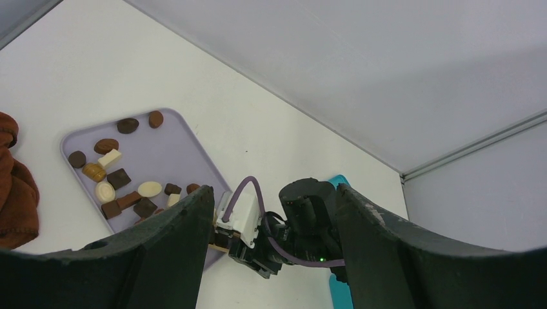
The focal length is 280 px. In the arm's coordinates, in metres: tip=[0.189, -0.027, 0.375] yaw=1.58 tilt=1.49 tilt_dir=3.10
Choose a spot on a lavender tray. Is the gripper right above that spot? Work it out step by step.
Lavender tray: at (166, 158)
Spot straight below the gripper: (127, 285)
Error right in the image ≈ 0.008 m
Error up in the image ≈ 0.220 m
Image right, in the arm's axes = (cos(yaw), sin(yaw)) = (cos(1.58), sin(1.58)) = (-0.009, 1.000)
Image up, in the arm's axes = (-sin(yaw), cos(yaw)) = (-1.000, -0.009)
Move = error right * image right + error up * image up = 0.008 * (-0.009, 1.000) + 0.220 * (-1.000, -0.009) = (-0.220, 0.006) m
New position = tip + move = (0.189, -0.027) + (-0.220, 0.006) = (-0.031, -0.021) m
Length of the move = sqrt((-0.220)^2 + 0.006^2) = 0.220 m
Lined up (within 0.02 m)? 0.220 >= 0.02, so no
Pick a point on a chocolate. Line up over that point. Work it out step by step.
Chocolate: at (128, 125)
Spot straight below the gripper: (127, 285)
Error right in the image ≈ -0.071 m
Error up in the image ≈ 0.251 m
Image right, in the arm's axes = (cos(yaw), sin(yaw)) = (cos(1.58), sin(1.58)) = (-0.009, 1.000)
Image up, in the arm's axes = (-sin(yaw), cos(yaw)) = (-1.000, -0.009)
Move = error right * image right + error up * image up = -0.071 * (-0.009, 1.000) + 0.251 * (-1.000, -0.009) = (-0.250, -0.073) m
New position = tip + move = (0.189, -0.027) + (-0.250, -0.073) = (-0.061, -0.100) m
Length of the move = sqrt((-0.250)^2 + (-0.073)^2) = 0.260 m
Lined up before the move (within 0.02 m)? 0.260 >= 0.02, so no
